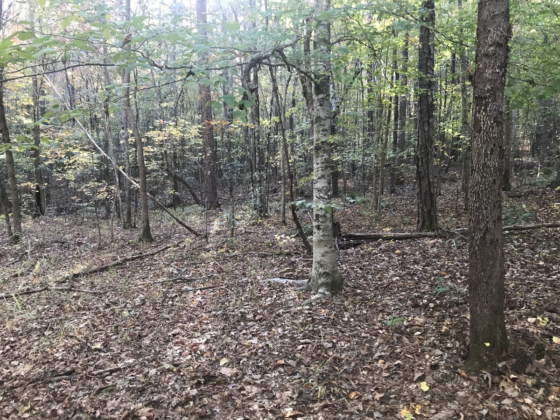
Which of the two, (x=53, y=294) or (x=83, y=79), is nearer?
(x=53, y=294)

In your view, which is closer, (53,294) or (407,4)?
(407,4)

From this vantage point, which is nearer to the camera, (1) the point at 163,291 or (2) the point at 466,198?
(1) the point at 163,291

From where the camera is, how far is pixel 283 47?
4004mm

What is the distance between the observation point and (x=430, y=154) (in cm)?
762

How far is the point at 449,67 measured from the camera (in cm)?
1480

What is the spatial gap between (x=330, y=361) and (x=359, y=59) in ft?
27.0

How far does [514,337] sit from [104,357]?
5.38 meters

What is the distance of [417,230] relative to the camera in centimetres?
809

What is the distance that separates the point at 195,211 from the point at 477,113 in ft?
49.7

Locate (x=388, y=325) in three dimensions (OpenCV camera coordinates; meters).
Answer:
(1.62, 1.73, 4.55)

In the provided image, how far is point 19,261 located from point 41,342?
6609 millimetres

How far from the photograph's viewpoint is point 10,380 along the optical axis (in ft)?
12.7

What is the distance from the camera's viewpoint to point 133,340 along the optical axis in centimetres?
473

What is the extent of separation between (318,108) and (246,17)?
171 centimetres

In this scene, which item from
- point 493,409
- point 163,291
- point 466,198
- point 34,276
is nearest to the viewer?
point 493,409

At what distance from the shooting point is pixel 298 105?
9539mm

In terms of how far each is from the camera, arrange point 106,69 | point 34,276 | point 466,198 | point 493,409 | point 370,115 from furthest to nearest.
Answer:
point 370,115, point 106,69, point 466,198, point 34,276, point 493,409

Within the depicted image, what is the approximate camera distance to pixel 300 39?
13.0ft

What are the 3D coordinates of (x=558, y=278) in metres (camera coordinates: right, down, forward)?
(4.53, 1.12, 4.94)

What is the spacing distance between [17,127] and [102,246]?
43.7ft

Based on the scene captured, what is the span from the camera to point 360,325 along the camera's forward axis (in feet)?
15.2

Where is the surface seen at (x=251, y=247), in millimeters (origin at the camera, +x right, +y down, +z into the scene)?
(-839, 1098, 8867)
